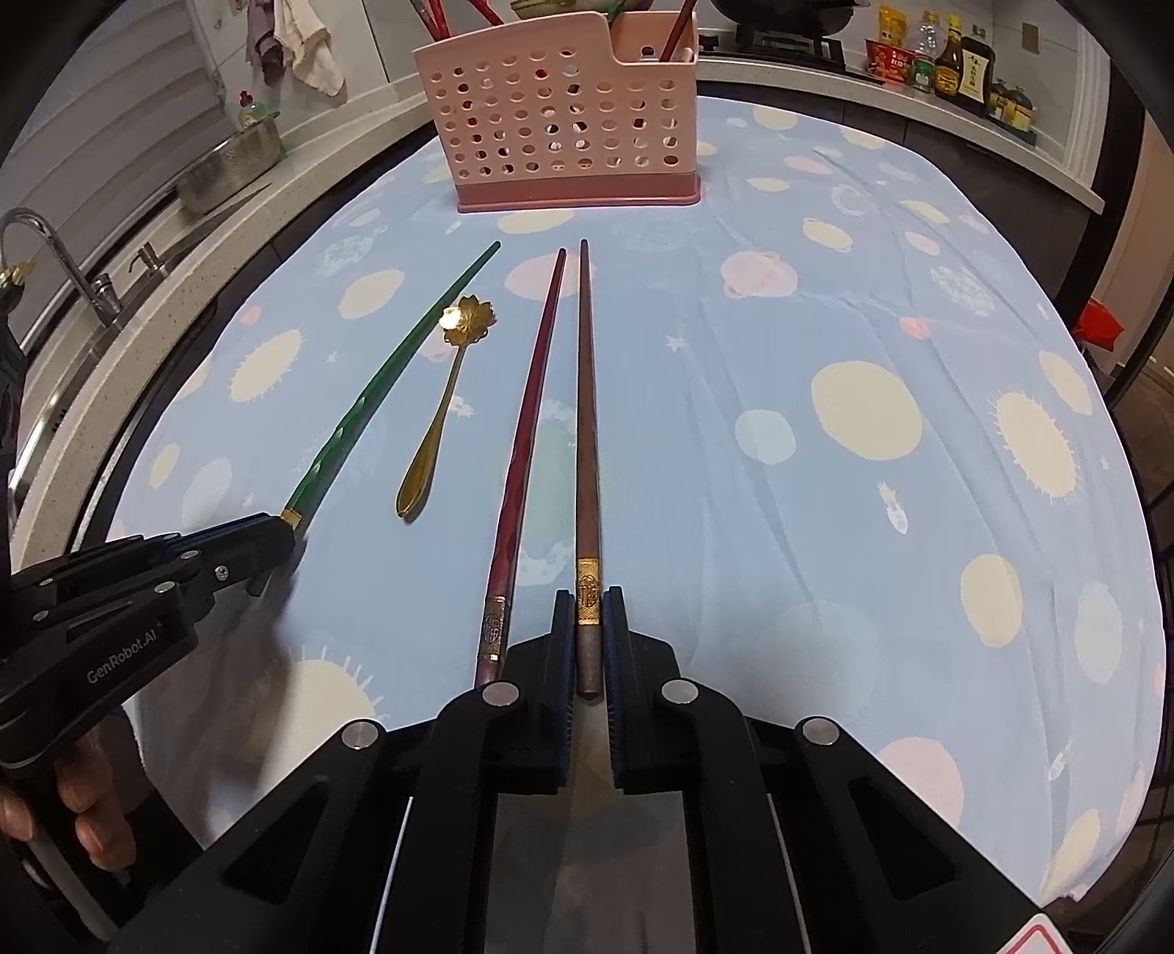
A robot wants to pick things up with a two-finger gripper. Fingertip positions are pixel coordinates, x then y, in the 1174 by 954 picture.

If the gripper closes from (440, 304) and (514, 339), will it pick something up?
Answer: Yes

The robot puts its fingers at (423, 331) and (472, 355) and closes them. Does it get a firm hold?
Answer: No

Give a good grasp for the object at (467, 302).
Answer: [[443, 369], [492, 285]]

